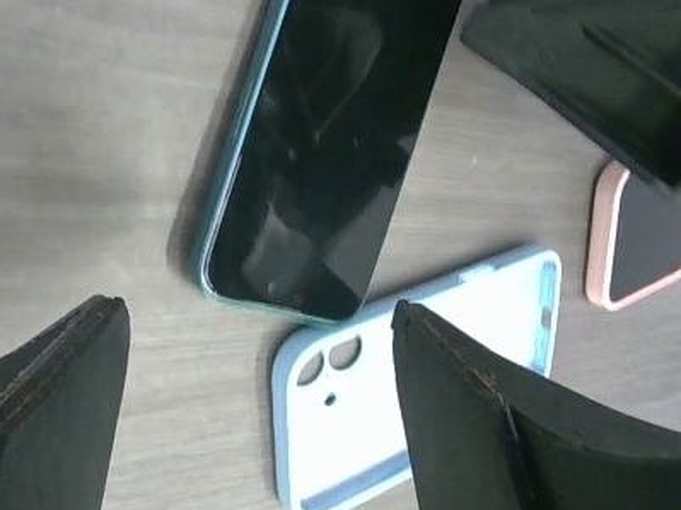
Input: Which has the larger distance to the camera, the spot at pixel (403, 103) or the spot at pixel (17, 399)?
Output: the spot at pixel (403, 103)
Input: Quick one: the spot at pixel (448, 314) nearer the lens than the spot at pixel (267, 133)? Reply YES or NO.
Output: NO
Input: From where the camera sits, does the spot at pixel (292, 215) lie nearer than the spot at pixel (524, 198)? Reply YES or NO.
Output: YES
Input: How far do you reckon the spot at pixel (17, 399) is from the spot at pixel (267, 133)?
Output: roughly 127 millimetres
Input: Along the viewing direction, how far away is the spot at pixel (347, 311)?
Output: roughly 236 millimetres
